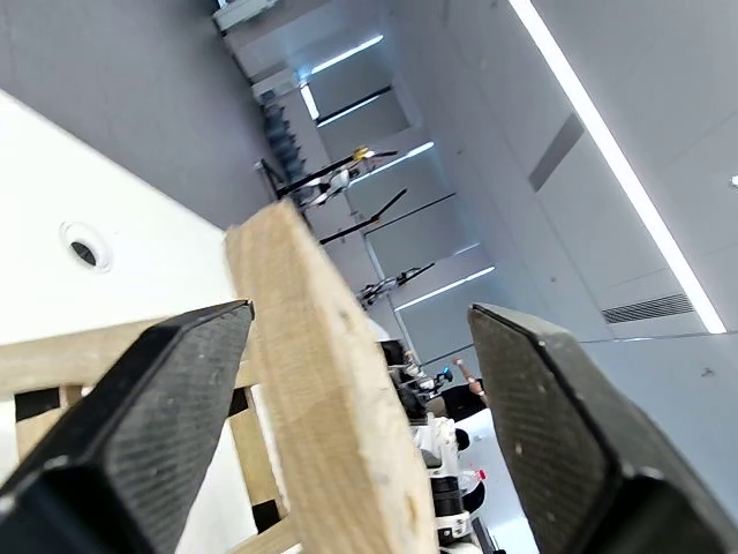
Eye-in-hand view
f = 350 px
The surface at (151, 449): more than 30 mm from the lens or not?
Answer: Yes.
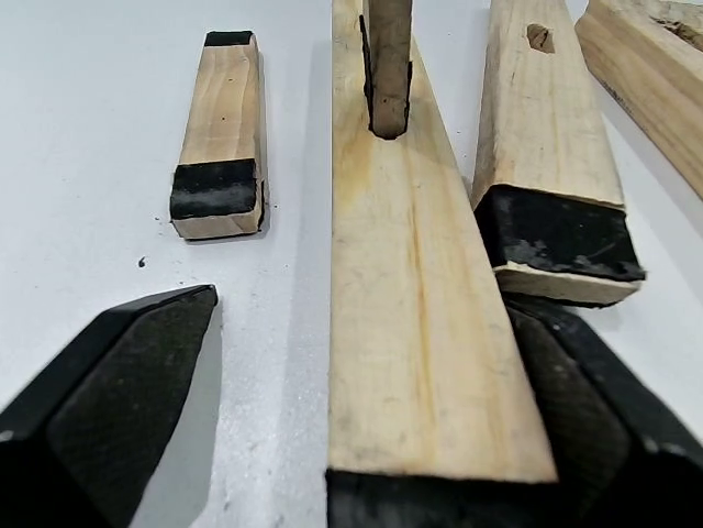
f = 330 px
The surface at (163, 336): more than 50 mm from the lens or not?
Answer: Yes.
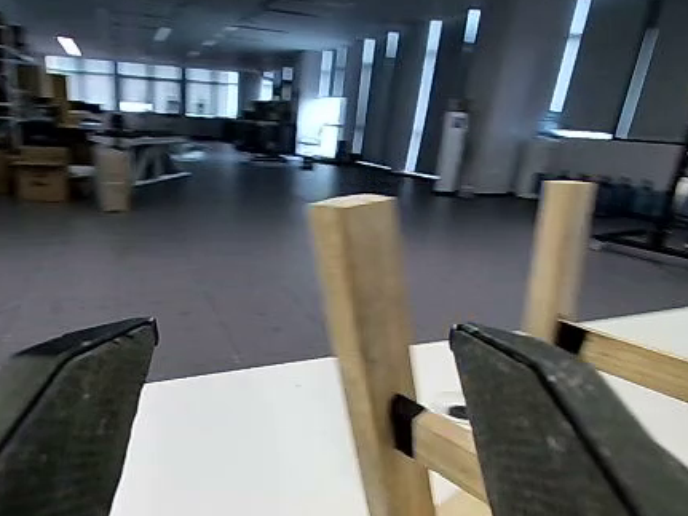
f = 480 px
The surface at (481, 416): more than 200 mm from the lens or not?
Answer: No.
